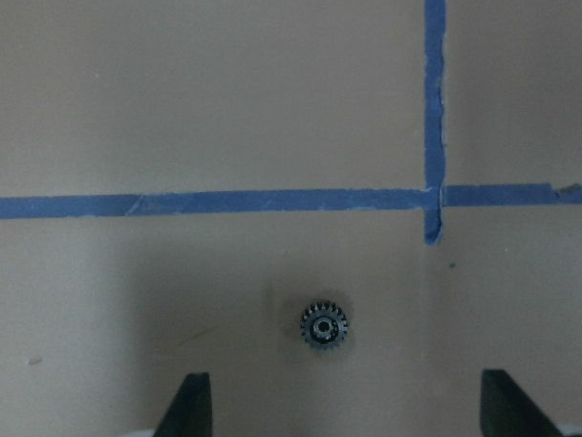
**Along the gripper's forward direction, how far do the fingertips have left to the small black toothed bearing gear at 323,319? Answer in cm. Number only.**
4.8

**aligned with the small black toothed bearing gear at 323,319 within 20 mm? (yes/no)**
Yes.

